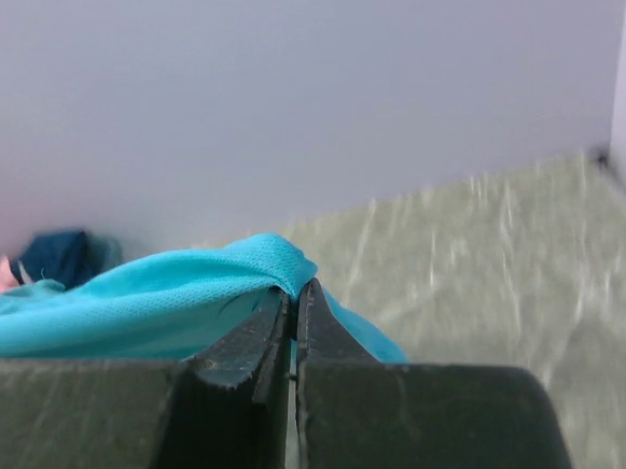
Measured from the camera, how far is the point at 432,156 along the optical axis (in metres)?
0.661

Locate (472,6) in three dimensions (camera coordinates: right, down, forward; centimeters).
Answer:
(19.3, -27.6, 50.9)

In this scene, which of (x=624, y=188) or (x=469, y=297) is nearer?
(x=469, y=297)

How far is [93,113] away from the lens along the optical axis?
2.108ft

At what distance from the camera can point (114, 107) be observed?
0.633 metres

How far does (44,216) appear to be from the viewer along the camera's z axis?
0.808 meters

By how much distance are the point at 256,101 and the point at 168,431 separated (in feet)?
2.039

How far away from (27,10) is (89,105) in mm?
138

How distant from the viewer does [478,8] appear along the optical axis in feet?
1.670

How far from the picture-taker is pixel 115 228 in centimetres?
82.0

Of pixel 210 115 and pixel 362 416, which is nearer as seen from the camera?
pixel 362 416

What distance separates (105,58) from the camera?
22.83 inches

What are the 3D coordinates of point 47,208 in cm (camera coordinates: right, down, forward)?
(-50.1, -5.0, 79.3)

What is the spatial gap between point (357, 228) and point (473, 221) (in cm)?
18.0

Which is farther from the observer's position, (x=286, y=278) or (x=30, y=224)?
(x=30, y=224)

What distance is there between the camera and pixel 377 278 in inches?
24.08

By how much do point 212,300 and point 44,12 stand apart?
1.947ft

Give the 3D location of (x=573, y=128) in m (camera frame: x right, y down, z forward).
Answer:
(0.380, -0.155, 0.612)

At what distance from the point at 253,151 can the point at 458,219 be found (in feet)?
1.093

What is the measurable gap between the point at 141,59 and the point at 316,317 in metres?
0.592

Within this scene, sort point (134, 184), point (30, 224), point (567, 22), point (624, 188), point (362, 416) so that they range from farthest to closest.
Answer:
point (30, 224)
point (134, 184)
point (624, 188)
point (567, 22)
point (362, 416)

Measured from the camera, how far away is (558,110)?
0.595 meters

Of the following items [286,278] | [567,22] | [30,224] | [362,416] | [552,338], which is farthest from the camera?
[30,224]
